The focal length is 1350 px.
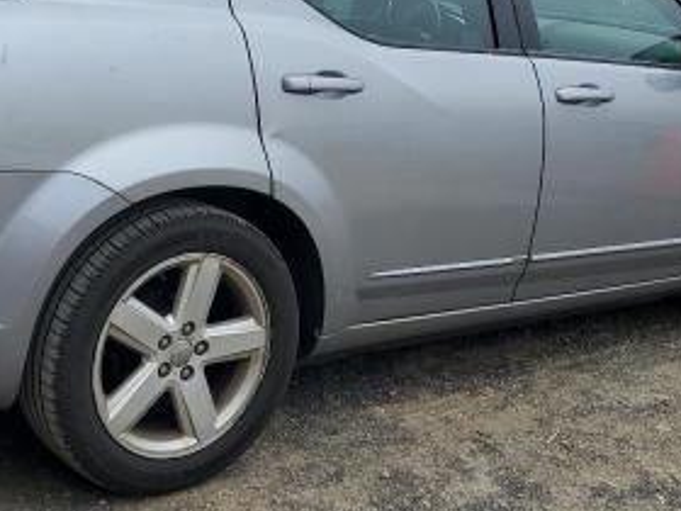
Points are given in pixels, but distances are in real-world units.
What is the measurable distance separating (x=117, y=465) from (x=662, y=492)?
4.83ft

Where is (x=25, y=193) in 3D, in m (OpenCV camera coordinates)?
(-0.68, -0.13, 2.90)

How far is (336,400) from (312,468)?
0.50 m

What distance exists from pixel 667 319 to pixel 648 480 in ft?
5.03

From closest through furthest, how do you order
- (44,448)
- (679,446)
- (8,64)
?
(8,64), (44,448), (679,446)

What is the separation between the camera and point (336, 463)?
365cm

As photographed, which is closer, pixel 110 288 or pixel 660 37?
pixel 110 288

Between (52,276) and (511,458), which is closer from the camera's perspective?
(52,276)

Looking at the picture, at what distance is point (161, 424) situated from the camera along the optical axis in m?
3.37

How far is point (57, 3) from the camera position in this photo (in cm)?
304

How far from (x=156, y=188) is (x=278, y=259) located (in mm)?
418

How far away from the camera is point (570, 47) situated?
163 inches

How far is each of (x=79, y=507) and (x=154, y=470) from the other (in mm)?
199

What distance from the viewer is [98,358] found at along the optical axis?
3090mm

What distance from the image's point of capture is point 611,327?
5025 millimetres

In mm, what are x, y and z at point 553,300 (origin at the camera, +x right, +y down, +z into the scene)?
(653, 136, 4268)

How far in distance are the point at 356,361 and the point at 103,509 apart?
1361mm

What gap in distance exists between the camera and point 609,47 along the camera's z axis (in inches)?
169

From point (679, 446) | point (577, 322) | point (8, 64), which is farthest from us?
point (577, 322)

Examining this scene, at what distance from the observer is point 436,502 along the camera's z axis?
349cm

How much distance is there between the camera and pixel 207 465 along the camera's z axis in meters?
3.38

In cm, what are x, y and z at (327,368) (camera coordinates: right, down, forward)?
(-5, 36, 434)

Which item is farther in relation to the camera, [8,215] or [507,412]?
[507,412]
